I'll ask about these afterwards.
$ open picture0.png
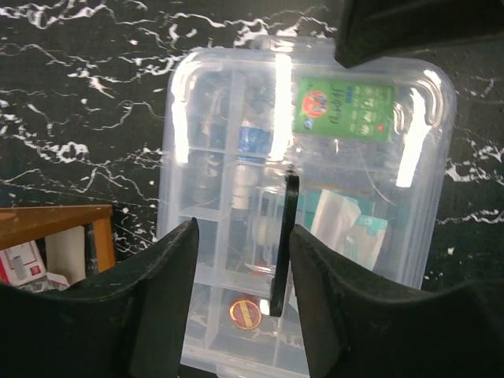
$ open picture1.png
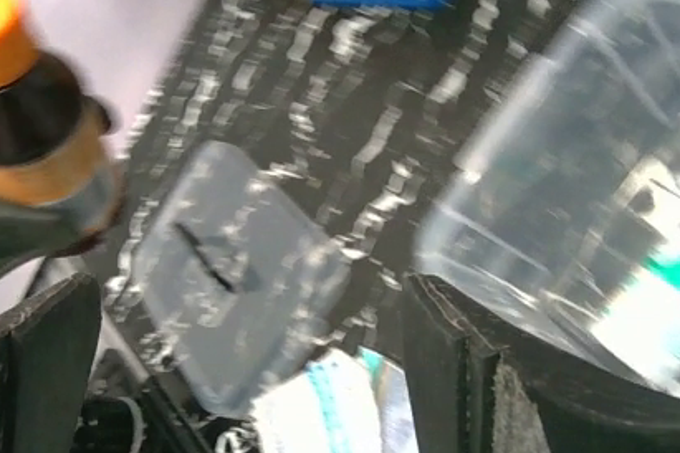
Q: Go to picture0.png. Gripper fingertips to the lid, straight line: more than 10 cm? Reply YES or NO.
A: NO.
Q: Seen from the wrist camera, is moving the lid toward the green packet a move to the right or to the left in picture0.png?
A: Right.
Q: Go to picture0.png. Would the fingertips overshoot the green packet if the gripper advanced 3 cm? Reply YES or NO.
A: NO.
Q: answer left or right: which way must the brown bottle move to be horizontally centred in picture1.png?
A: Right.
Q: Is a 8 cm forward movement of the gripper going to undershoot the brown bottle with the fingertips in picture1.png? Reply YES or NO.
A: NO.
